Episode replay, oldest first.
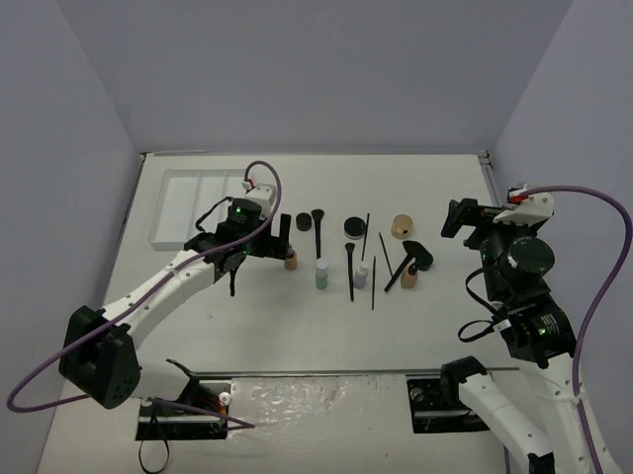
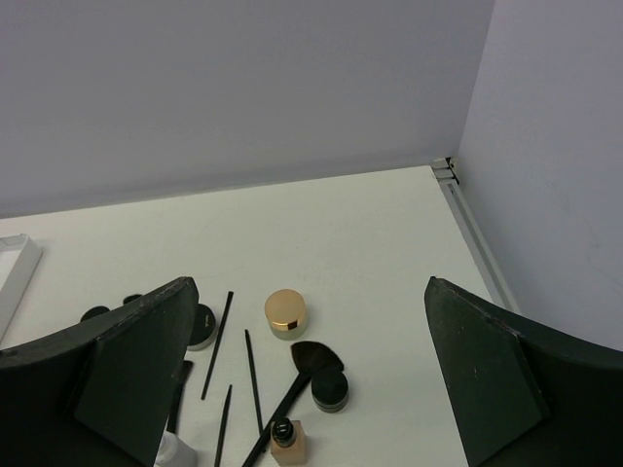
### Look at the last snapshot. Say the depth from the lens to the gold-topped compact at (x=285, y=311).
51.2 centimeters

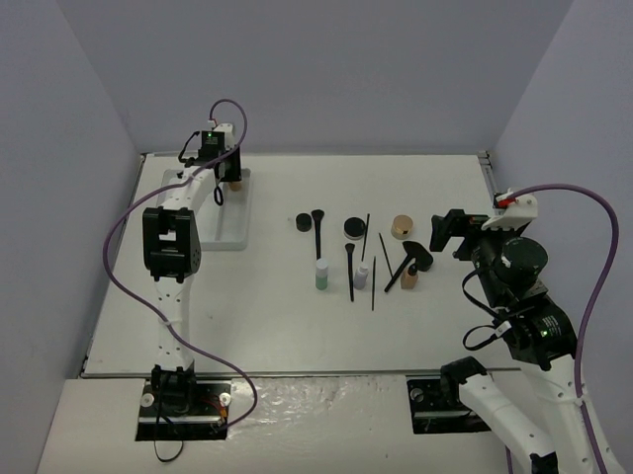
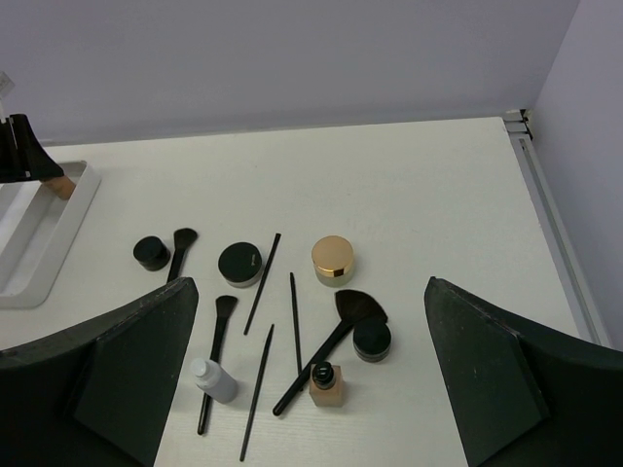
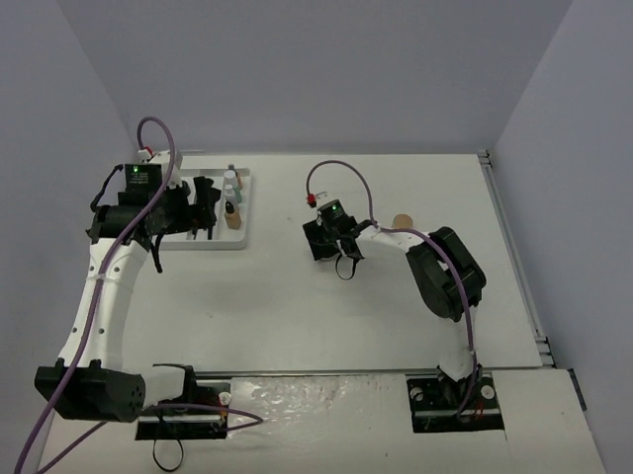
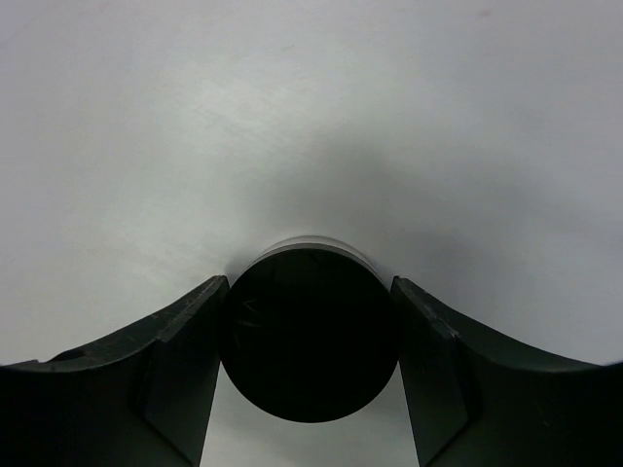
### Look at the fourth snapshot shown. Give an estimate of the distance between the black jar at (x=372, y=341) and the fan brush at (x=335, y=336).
5.2 centimeters

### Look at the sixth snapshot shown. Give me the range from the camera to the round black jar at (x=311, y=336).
12.2 centimeters

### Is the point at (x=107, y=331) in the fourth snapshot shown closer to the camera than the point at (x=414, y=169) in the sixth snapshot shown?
Yes

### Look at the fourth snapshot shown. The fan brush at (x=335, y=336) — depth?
48.1 centimeters

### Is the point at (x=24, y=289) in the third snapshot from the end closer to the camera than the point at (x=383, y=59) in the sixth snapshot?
No

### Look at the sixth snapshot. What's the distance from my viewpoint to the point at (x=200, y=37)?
14.0 centimeters

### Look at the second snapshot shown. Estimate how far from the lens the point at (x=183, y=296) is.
13.6 centimeters

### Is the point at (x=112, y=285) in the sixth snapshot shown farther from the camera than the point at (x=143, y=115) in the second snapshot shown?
No

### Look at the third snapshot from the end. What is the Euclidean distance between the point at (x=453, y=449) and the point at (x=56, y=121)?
88.4 centimeters

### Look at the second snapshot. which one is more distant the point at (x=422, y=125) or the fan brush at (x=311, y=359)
The point at (x=422, y=125)

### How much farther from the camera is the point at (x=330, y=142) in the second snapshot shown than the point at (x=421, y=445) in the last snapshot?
61.3 centimeters

